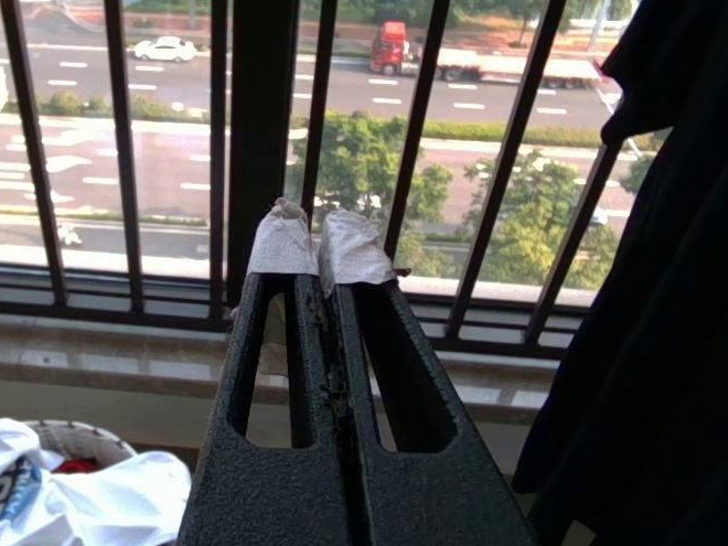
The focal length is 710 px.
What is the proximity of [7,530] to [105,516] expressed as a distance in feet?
0.356

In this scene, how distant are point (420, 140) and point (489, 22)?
6.74 inches

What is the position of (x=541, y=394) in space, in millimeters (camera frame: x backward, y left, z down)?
(-1168, -267, 186)

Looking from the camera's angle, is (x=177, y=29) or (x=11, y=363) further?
(x=11, y=363)

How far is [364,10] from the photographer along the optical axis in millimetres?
841

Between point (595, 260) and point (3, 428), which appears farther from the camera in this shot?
point (595, 260)

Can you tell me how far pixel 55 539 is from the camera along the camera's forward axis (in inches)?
29.95

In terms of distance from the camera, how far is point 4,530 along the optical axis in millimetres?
760

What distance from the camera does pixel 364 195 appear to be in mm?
1032

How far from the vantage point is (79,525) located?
0.771 m

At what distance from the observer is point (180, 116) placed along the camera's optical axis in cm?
93.9

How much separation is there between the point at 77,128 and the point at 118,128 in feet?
0.241

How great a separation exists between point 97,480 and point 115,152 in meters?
0.438

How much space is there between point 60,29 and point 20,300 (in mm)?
464

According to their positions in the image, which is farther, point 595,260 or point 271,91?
point 595,260

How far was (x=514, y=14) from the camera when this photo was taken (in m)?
0.857

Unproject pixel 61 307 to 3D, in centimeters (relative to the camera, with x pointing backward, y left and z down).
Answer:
(-109.4, 48.2, 5.5)

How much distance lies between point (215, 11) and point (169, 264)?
0.449 metres

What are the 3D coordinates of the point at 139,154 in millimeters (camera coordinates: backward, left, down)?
(-972, 314, -165)

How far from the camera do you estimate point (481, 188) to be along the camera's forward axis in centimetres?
102.7

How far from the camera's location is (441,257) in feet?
3.686
